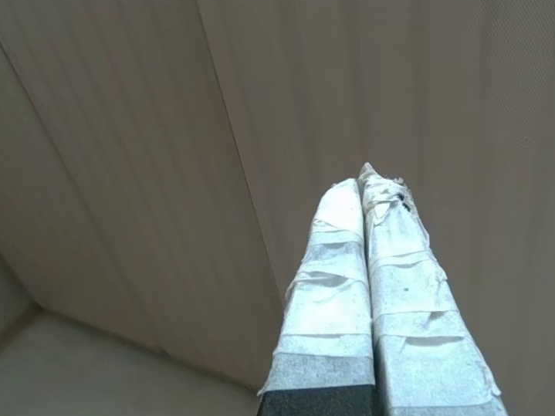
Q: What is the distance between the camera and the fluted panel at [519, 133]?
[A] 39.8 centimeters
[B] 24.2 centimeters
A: [A]
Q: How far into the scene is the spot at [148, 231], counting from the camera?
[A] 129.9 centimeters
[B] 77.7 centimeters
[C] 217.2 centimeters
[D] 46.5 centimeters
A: [B]
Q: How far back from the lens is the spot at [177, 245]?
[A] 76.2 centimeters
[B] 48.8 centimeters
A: [A]
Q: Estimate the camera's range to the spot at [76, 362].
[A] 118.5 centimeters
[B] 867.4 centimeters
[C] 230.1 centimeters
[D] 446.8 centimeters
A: [A]
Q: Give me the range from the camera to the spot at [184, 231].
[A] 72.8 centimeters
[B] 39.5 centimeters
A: [A]
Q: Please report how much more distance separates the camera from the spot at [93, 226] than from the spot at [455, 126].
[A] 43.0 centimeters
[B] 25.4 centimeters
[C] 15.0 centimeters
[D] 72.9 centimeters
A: [A]
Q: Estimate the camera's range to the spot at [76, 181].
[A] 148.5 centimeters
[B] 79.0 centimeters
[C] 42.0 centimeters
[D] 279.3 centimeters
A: [B]
